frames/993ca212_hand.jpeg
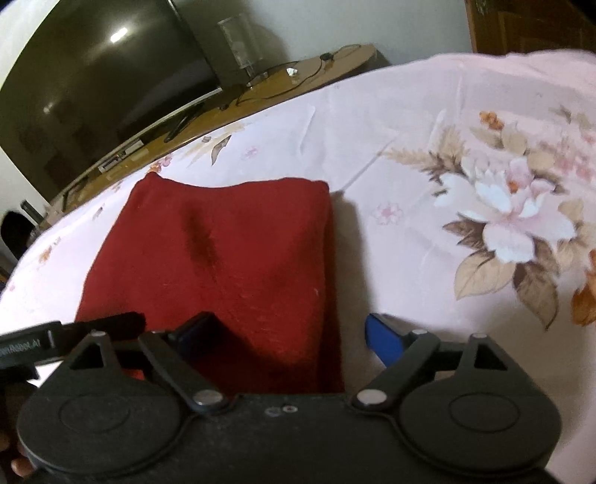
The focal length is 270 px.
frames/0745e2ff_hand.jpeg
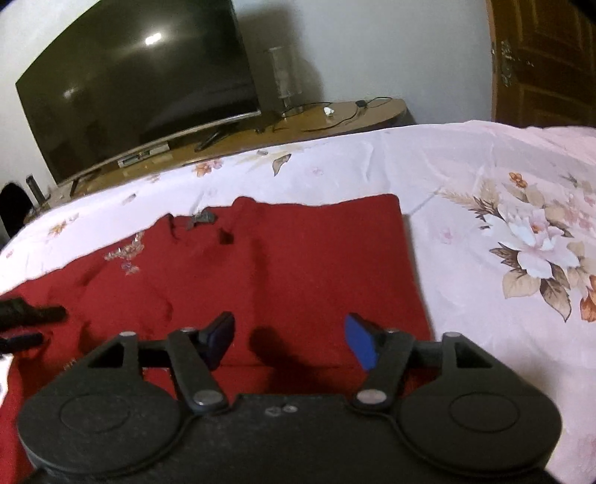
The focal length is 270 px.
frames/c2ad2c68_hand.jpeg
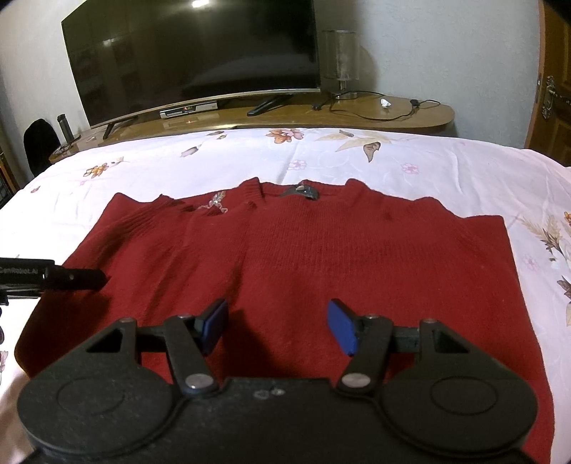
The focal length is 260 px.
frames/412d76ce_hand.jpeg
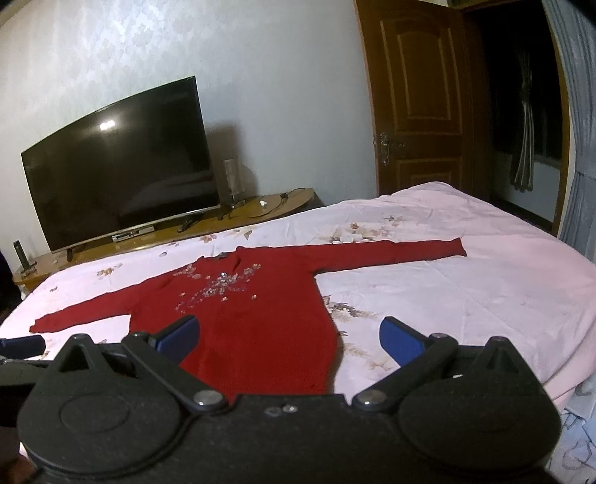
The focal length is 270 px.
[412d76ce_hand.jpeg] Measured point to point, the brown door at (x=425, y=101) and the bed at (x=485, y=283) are 138.4 cm apart.
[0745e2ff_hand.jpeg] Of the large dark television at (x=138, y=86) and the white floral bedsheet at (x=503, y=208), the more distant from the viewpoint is the large dark television.
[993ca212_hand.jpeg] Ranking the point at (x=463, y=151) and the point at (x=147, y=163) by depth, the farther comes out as the point at (x=147, y=163).
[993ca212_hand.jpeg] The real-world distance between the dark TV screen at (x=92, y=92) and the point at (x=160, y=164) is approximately 69.8 cm.
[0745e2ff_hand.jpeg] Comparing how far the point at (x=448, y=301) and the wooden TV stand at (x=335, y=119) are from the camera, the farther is the wooden TV stand at (x=335, y=119).
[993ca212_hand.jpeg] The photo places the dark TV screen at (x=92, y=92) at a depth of 70.0 cm.
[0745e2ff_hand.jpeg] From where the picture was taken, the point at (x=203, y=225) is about 32.0 cm away.
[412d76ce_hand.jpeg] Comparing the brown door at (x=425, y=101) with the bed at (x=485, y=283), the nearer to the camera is the bed.
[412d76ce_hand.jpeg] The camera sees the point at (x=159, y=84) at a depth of 128.1 cm.
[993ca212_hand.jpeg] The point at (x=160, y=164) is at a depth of 44.9 cm.
